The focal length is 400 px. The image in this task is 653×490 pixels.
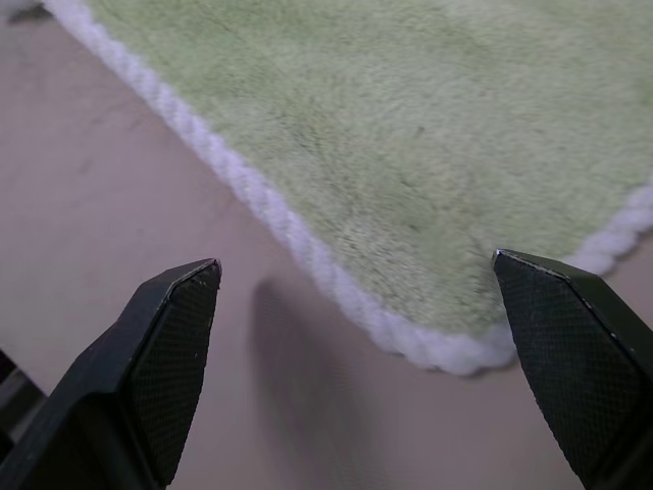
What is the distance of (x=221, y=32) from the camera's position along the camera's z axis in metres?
0.144

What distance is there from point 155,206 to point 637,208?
14.2cm

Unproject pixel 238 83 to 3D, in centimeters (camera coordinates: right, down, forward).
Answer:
(-2.8, -5.4, 13.5)

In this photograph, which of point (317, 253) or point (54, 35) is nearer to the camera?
point (317, 253)

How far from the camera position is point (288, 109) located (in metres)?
0.129

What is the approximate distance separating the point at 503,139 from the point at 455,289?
51mm

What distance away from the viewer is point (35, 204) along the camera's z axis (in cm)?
13.6

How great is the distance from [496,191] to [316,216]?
52mm

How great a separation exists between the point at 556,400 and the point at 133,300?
0.262 ft

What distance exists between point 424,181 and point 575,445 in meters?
0.073

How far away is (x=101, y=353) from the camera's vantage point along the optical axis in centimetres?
6.0

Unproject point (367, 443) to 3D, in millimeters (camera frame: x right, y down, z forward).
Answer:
(12, 49, 99)

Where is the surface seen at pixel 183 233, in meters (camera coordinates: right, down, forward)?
(-0.042, -0.003, 0.124)

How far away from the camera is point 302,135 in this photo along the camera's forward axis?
0.413ft

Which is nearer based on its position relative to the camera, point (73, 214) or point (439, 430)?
point (439, 430)

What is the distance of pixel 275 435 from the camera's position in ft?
0.338

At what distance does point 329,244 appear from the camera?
0.114 meters

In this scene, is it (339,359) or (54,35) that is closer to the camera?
(339,359)

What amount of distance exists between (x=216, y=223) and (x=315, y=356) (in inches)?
1.97

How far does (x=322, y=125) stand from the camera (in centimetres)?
12.6

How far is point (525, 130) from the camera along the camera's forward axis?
0.401 ft
